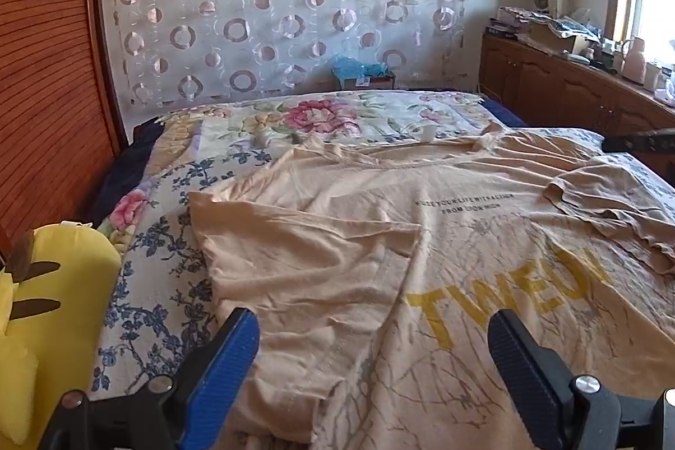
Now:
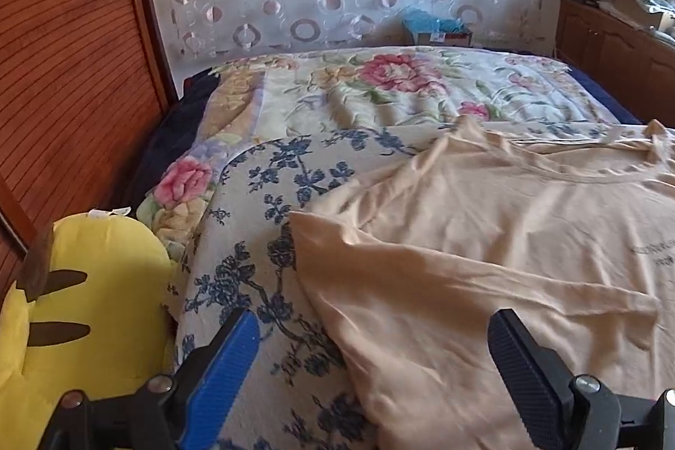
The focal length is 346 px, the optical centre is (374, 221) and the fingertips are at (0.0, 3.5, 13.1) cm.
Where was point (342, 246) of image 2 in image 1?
[211, 203]
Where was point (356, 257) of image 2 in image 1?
[218, 209]
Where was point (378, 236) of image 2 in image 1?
[238, 204]
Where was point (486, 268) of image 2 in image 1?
[291, 212]
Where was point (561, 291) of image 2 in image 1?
[344, 225]
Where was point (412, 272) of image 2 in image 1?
[246, 215]
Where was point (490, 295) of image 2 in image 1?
[289, 223]
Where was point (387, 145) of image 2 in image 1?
[261, 159]
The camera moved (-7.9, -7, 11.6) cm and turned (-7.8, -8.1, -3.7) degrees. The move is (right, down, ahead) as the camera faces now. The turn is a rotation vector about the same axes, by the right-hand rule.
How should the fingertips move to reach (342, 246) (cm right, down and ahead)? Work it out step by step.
Same point in image 1: (211, 203)
Lens distortion: small
Without the rotation = (211, 203) rotated by (7.8, 8.1, 3.7) degrees = (268, 149)
Disparity in y = 149 - 246 = -97 px
Pixels from centre = 149 - 221 = -72 px
Depth = (focal length * move down - pixels from centre * move ahead) / disparity = (346 * (-7) - (-72) * 11.6) / (-97) = (-2422 - (-835.2)) / (-97) = -1586.8 / (-97) = 16.4 cm
Right of the camera = (x - centre x) * depth / focal length = (342 - 374) * 16.4 / 346 = -1.5 cm
Down from the camera = (y - centre y) * depth / focal length = (246 - 221) * 16.4 / 346 = 1.2 cm
Offset = (right, down, depth) - fingertips = (-1.5, 1.2, 16.4) - (0.0, 3.5, 13.1) = (-1.5, -2.3, 3.3) cm
Is that point where the fingertips would close? no
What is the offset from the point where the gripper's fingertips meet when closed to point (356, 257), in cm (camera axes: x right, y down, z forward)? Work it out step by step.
Same point in image 1: (218, 209)
Lens distortion: small
Without the rotation = (218, 209) rotated by (7.8, 8.1, 3.7) degrees = (274, 155)
Disparity in y = 155 - 257 = -102 px
Pixels from centre = 155 - 221 = -66 px
Depth = (focal length * move down - pixels from centre * move ahead) / disparity = (346 * (-7) - (-66) * 11.6) / (-102) = (-2422 - (-765.6)) / (-102) = -1656.4 / (-102) = 16.2 cm
Right of the camera = (x - centre x) * depth / focal length = (356 - 374) * 16.2 / 346 = -0.8 cm
Down from the camera = (y - centre y) * depth / focal length = (257 - 221) * 16.2 / 346 = 1.7 cm
Offset = (right, down, depth) - fingertips = (-0.8, 1.7, 16.2) - (0.0, 3.5, 13.1) = (-0.8, -1.8, 3.1) cm
Is that point where the fingertips would close? no
